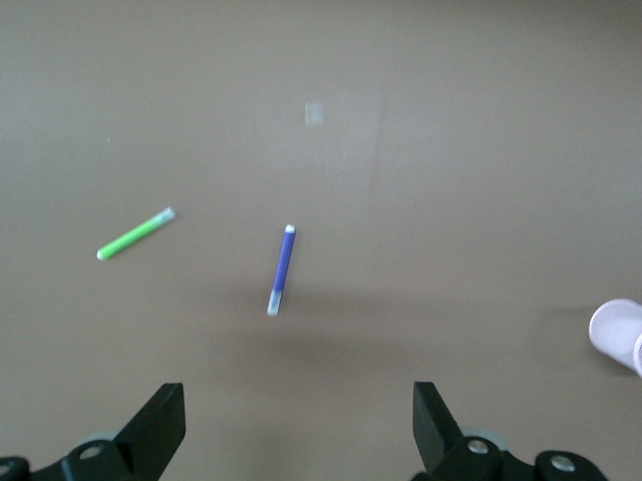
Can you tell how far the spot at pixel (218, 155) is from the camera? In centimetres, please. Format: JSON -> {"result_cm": 56.0}
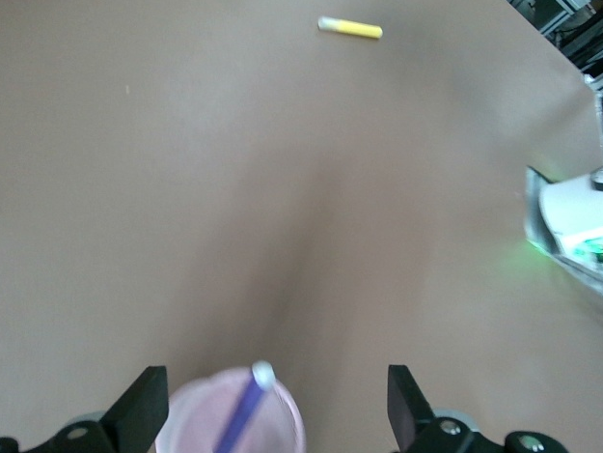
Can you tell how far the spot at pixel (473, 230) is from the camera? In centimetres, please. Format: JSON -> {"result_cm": 60.7}
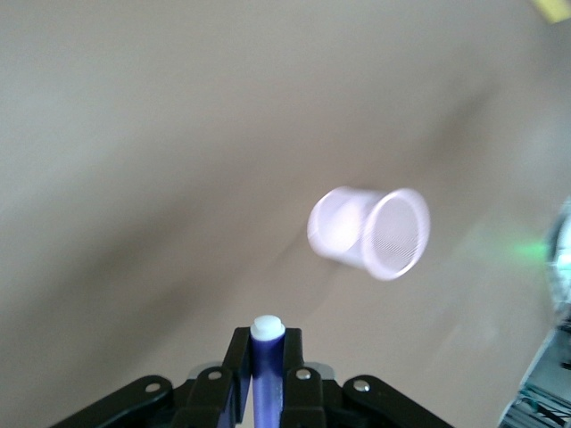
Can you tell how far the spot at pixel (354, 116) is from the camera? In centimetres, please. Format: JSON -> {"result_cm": 43.2}
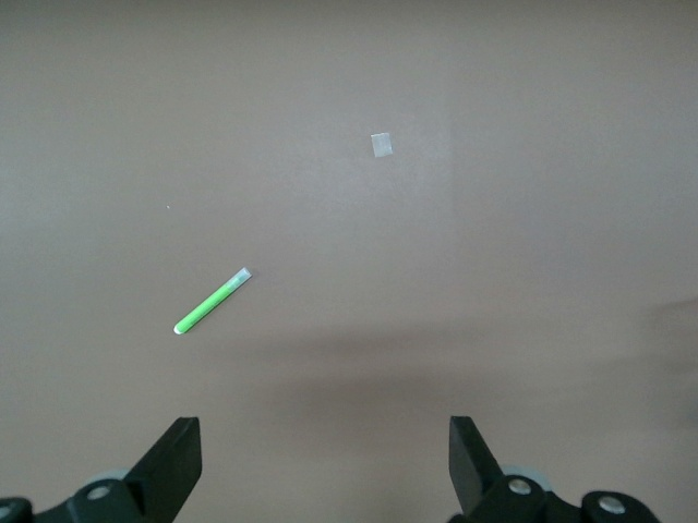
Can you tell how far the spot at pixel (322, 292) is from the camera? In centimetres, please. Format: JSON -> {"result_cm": 58.0}
